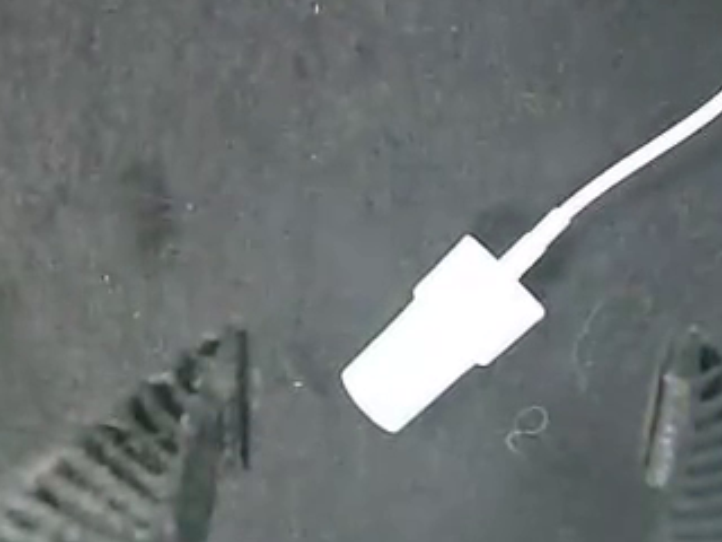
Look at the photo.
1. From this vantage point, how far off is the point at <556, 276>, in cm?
I'd say 22.6 centimetres.
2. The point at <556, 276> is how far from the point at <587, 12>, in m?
My estimate is 0.057 metres.
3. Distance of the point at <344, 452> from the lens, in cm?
It's roughly 23.3 centimetres from the lens.
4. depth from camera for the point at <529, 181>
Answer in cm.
The depth is 22.0 centimetres.
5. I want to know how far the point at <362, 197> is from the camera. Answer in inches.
I'd estimate 8.6 inches.
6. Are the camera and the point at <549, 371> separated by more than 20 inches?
no
